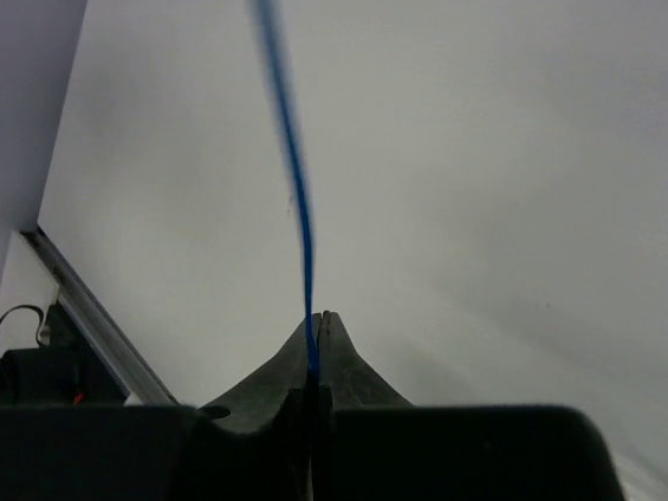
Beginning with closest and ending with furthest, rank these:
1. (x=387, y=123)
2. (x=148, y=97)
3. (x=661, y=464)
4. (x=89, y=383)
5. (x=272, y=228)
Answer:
(x=661, y=464), (x=387, y=123), (x=272, y=228), (x=148, y=97), (x=89, y=383)

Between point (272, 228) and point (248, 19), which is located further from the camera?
point (248, 19)

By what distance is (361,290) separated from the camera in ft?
0.862

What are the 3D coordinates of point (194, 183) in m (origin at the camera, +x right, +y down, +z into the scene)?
(-0.112, -0.053, 0.377)

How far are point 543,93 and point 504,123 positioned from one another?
0.066ft

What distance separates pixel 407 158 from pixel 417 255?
0.052 metres

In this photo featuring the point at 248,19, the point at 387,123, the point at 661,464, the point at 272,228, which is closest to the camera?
the point at 661,464

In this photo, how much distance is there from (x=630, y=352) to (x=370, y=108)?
17.8 centimetres

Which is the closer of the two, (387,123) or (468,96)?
(468,96)

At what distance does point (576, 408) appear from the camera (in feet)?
0.614

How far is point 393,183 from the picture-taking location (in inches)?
9.99

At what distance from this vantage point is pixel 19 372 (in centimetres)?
42.6

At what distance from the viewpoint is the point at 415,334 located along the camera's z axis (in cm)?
23.8

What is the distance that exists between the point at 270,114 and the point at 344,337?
23.9 centimetres

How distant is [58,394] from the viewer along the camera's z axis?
451 millimetres

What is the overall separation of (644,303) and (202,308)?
0.942 feet

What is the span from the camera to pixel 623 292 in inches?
7.09

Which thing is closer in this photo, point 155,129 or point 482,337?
point 482,337

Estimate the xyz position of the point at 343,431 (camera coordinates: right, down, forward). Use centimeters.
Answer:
(0.1, 1.3, 3.2)

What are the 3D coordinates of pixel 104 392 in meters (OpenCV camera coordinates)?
(-0.221, 0.137, 0.445)

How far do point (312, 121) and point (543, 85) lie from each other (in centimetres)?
14.0

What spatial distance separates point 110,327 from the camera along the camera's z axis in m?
0.458

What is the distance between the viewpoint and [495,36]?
22.3 cm
